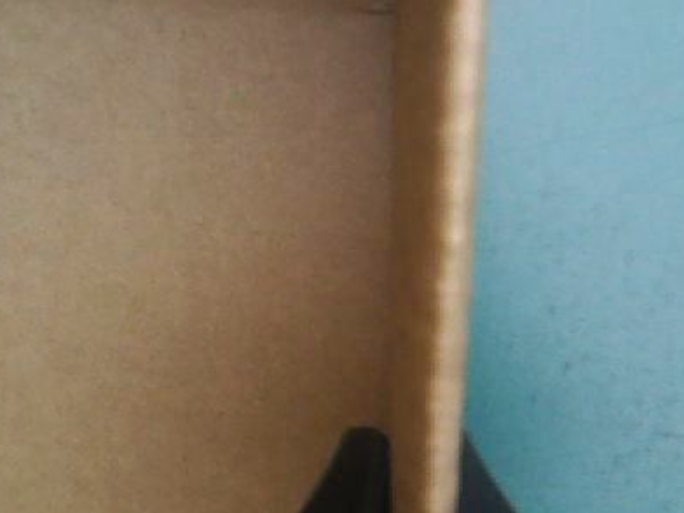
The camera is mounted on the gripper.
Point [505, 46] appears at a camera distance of 0.260 metres.
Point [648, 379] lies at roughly 0.247 metres from the camera.
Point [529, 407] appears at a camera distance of 0.250 metres.
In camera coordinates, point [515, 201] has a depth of 0.256 metres.
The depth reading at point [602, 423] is 0.248 metres.
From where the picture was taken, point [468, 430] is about 0.251 metres away.
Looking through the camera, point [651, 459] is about 0.245 metres away.
